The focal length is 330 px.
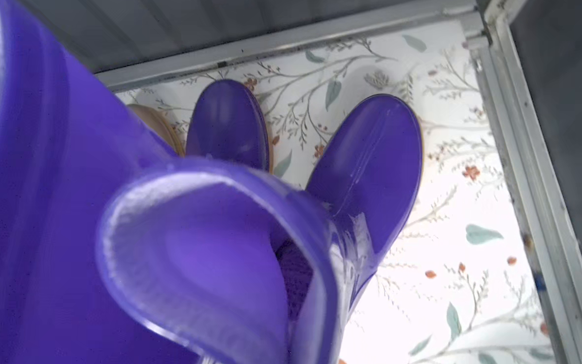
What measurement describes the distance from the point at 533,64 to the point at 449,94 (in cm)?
10.7

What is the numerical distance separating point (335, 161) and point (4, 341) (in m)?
0.23

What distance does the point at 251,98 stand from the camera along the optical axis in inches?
13.37

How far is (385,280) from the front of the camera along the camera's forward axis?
1.017 feet

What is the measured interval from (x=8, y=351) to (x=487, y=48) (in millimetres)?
420

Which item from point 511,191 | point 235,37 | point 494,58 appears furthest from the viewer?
point 235,37

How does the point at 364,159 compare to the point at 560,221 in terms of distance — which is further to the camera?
the point at 560,221

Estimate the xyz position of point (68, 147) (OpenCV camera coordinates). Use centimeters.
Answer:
(-6.5, -0.9, 9.7)

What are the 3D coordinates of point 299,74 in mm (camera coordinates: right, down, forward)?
(9, -112, 367)

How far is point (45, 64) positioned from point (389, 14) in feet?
1.21

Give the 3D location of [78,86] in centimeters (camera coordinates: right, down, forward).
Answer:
(-6.6, -2.7, 10.2)

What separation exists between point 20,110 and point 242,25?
34.0 cm

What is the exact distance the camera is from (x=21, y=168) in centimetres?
8.4

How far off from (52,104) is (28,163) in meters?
0.02

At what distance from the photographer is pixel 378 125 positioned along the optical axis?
0.940 feet

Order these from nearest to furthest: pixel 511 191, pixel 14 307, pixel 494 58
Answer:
pixel 14 307
pixel 511 191
pixel 494 58

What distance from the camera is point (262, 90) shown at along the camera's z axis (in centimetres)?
37.1

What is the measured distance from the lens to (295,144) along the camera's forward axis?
35.2 centimetres

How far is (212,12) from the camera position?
36.3 centimetres

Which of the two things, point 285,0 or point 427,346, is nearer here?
point 427,346

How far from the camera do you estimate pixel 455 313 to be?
29.5cm

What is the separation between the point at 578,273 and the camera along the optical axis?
0.31m

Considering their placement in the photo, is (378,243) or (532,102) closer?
(378,243)
